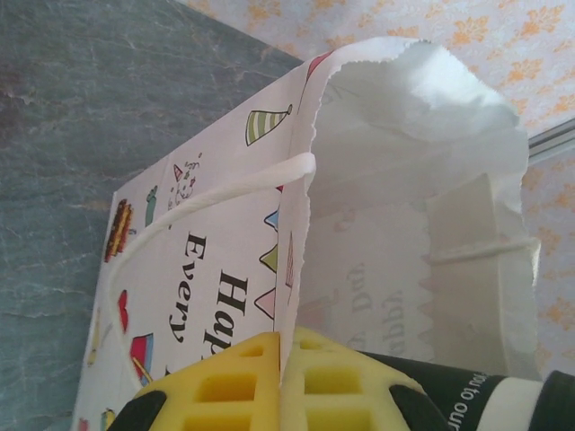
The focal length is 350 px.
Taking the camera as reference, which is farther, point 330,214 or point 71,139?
point 71,139

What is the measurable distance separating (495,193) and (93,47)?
1.402ft

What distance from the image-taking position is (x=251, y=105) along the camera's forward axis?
128mm

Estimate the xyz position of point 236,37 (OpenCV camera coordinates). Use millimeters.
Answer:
(-67, -259, 507)

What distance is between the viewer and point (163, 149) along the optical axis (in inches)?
15.62

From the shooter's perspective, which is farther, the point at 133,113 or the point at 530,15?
the point at 530,15

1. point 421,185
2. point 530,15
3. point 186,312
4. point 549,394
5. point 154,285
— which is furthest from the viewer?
point 530,15

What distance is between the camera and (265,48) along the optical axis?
1.737 feet

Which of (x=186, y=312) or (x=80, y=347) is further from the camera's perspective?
(x=80, y=347)

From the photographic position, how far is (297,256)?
7.7 centimetres

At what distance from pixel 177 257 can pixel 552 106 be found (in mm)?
784

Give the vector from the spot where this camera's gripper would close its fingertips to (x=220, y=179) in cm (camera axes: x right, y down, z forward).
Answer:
(-2.5, -4.9, 4.0)

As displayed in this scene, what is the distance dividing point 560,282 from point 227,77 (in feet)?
2.299

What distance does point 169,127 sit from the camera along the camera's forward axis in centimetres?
40.9

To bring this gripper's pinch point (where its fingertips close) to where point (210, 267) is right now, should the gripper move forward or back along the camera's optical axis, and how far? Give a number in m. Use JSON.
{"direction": "forward", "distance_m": 0.028}

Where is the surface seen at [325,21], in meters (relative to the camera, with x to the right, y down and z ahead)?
(0.063, -0.290, 0.520)

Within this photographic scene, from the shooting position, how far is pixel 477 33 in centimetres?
52.8

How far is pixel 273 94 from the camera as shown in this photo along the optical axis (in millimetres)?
116

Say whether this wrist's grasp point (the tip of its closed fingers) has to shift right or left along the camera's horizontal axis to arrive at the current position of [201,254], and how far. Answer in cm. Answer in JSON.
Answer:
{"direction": "left", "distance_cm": 3.1}

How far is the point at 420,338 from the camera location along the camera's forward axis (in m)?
0.186

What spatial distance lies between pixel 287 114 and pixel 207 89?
0.385 metres

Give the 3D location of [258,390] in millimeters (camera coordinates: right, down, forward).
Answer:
(-4, 31, 63)

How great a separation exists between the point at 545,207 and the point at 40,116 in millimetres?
864

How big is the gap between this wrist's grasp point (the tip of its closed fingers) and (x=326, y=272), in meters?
0.144

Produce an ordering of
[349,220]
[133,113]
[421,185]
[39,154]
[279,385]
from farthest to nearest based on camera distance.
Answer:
[133,113] → [39,154] → [349,220] → [421,185] → [279,385]

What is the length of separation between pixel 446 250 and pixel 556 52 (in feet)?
1.872

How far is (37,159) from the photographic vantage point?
0.330 metres
